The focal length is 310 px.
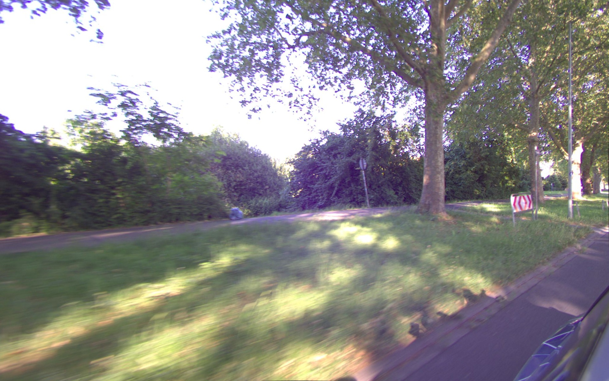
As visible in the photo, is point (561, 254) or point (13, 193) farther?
point (13, 193)

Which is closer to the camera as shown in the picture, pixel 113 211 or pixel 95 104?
pixel 113 211

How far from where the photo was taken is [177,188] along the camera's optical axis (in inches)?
512

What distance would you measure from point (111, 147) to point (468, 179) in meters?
27.1

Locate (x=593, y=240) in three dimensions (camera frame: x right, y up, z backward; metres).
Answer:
(8.46, -1.50, -9.10)

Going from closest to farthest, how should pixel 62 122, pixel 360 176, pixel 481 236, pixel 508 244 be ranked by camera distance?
pixel 508 244 → pixel 481 236 → pixel 62 122 → pixel 360 176

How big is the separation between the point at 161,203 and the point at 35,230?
3240mm

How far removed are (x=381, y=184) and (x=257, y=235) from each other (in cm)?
1508

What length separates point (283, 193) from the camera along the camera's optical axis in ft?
75.1

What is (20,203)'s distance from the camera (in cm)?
850

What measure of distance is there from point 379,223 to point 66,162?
33.7 feet

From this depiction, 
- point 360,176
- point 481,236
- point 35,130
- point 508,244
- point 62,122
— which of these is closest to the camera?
point 508,244

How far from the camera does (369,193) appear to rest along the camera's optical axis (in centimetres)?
1940

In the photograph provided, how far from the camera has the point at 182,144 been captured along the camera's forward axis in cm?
1120

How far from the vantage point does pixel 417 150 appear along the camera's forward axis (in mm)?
22114

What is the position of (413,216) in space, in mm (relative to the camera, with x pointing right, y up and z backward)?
(3814, -967, -10656)

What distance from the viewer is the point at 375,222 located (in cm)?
950

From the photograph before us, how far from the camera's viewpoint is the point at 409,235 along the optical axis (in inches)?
303

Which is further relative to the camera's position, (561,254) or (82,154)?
(82,154)

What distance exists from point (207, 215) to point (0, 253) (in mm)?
6277

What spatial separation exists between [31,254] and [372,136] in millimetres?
17941

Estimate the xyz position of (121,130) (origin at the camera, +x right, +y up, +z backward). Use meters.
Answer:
(-5.41, 1.62, -9.50)

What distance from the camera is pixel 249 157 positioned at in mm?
25102
